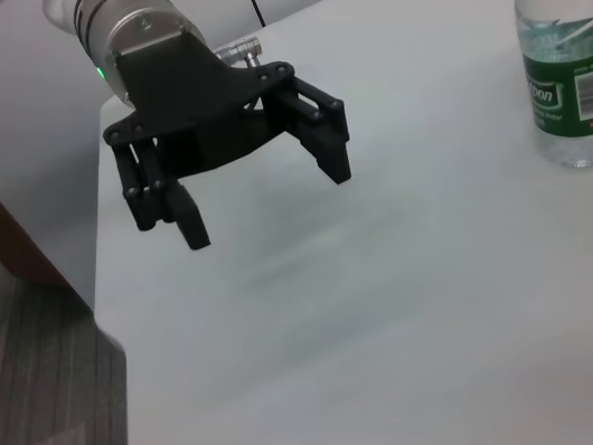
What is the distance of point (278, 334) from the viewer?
414mm

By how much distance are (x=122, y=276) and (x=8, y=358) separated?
1460 mm

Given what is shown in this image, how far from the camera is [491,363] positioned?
1.128 ft

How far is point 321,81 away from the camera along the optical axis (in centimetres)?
65.2

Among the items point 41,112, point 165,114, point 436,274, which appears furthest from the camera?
point 41,112

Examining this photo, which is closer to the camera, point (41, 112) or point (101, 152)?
point (101, 152)

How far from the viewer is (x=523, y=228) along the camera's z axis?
1.342 feet

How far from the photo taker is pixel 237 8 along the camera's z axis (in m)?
0.808

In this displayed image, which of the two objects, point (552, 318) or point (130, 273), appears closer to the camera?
point (552, 318)

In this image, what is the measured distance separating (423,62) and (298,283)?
10.78 inches

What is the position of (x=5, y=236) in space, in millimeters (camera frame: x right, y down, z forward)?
(-779, 37, 1867)

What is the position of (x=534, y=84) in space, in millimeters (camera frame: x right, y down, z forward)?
(144, -84, 406)

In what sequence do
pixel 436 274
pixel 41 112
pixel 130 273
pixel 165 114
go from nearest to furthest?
pixel 165 114 < pixel 436 274 < pixel 130 273 < pixel 41 112

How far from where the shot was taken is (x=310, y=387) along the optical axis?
0.374 m

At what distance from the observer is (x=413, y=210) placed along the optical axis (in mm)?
459

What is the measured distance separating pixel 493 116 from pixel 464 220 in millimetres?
116

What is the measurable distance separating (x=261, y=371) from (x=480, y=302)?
13.2 centimetres

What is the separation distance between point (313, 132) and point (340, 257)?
0.160 metres

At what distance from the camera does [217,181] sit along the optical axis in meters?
0.580

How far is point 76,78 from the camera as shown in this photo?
2.686 ft

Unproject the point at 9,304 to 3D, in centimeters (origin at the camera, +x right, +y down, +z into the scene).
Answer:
(-82.2, 23.6, 200.0)

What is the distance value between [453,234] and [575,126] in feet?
0.317

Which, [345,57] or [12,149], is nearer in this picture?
[345,57]
